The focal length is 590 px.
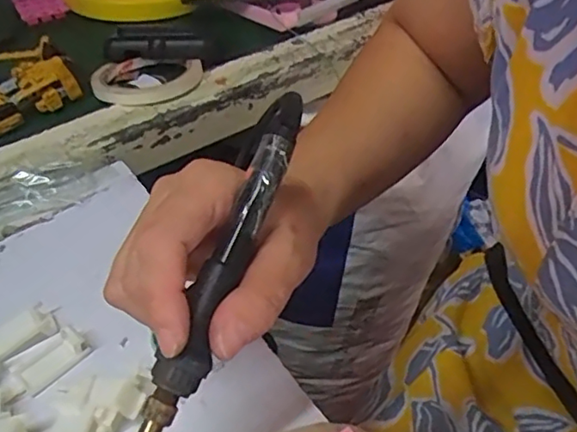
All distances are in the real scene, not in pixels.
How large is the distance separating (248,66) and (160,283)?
0.365 m

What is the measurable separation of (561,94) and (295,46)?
0.368 metres

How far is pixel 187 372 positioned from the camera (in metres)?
0.225

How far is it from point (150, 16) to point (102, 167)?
0.840 feet

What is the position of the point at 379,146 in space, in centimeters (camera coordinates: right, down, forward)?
(5.7, -4.4, 37.3)

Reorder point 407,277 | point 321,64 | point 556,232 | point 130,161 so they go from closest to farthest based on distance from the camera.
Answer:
point 556,232, point 130,161, point 321,64, point 407,277

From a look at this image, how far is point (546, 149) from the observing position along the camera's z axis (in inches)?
9.62

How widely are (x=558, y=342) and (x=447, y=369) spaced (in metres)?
0.088

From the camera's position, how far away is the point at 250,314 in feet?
0.754

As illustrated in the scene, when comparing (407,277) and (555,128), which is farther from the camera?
(407,277)

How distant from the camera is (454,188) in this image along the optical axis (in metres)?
0.712

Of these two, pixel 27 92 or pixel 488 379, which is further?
pixel 27 92

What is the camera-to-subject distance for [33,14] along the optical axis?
638 mm

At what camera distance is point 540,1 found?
0.236 metres

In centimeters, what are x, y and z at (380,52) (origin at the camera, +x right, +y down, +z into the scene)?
(6.4, -11.4, 41.6)

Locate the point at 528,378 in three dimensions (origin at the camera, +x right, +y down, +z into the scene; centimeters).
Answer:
(15.0, 10.2, 37.7)

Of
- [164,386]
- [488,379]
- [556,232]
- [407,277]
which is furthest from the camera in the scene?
[407,277]

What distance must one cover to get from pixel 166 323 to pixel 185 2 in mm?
467

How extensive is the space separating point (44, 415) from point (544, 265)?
0.270 metres

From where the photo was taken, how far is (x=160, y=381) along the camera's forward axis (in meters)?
0.226

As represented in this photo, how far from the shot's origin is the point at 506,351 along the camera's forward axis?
39.6 cm

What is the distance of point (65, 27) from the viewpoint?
642 millimetres
